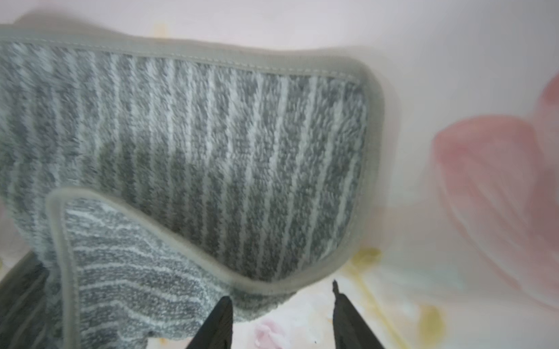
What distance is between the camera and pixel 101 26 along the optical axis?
0.138 metres

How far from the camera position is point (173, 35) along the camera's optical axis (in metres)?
0.125

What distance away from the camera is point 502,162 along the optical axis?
0.092 meters

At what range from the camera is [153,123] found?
0.428ft

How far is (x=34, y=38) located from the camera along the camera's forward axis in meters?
0.152

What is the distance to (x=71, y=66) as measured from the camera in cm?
14.5

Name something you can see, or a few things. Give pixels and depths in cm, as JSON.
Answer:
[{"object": "dishcloth", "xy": [188, 138], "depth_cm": 12.5}]

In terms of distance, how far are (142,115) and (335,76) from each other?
10.8cm

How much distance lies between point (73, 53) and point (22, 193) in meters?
0.094

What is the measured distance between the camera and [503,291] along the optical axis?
0.098 meters

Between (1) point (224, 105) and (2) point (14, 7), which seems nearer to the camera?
(1) point (224, 105)

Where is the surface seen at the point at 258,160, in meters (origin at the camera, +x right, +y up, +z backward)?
(-0.011, 0.007, -0.119)

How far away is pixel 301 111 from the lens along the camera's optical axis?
0.112m

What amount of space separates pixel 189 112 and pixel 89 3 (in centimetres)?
9.3

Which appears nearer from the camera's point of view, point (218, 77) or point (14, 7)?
point (218, 77)

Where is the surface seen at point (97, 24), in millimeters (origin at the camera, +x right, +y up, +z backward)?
(-109, 84, -139)

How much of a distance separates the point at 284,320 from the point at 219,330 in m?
0.071

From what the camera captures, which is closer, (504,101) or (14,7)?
(504,101)
